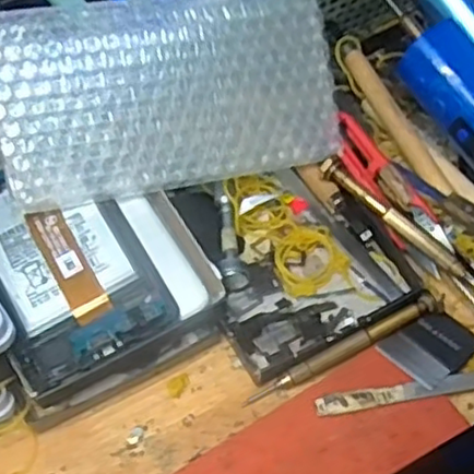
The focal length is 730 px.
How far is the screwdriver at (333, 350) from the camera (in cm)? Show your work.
Edges: (246, 402), (437, 298)
True size across the view: about 10.6 cm
Size in pixels = sqrt((437 - 246)^2 + (402 - 298)^2) = 217 px
Depth = focal length * true size / size in pixels = 730 * 10.6 / 217 = 35.7 cm
